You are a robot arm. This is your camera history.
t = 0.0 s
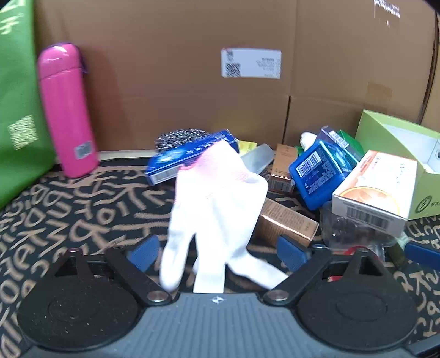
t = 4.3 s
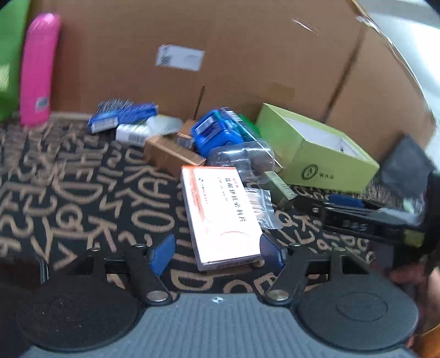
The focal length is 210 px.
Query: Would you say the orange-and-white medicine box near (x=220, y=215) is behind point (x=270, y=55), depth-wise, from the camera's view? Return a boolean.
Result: False
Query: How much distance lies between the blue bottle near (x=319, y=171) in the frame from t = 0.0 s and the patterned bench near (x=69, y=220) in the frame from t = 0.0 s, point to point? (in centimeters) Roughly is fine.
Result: Roughly 28cm.
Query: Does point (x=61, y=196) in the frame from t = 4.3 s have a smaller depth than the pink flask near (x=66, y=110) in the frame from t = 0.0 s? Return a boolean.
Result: True
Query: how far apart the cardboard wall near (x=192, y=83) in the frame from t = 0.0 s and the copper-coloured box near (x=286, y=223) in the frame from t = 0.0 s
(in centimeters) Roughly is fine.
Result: Roughly 21cm.
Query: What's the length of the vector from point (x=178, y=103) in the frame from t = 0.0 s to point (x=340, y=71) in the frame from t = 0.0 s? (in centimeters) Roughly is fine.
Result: Roughly 25cm.
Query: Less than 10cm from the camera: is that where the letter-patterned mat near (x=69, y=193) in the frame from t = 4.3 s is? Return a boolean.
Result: False
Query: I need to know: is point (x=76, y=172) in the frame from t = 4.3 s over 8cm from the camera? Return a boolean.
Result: True
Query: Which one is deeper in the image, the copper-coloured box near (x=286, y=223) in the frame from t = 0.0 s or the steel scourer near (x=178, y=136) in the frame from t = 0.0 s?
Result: The steel scourer.
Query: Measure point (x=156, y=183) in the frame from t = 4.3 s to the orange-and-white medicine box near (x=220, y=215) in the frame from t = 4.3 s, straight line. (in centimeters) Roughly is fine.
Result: Roughly 9cm.
